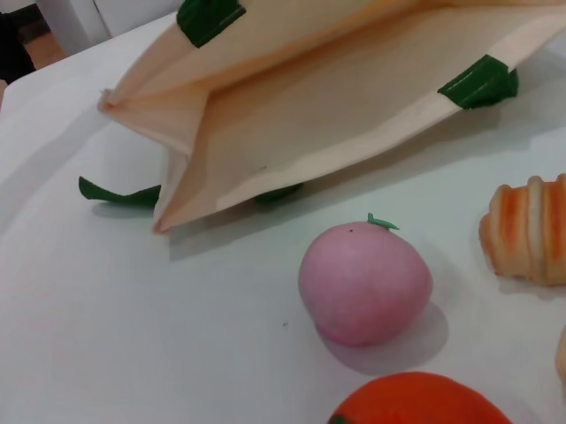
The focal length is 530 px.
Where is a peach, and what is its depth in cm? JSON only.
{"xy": [364, 281], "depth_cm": 25.4}
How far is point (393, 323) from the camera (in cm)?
25.9
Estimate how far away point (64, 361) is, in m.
0.341
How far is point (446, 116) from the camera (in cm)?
36.6
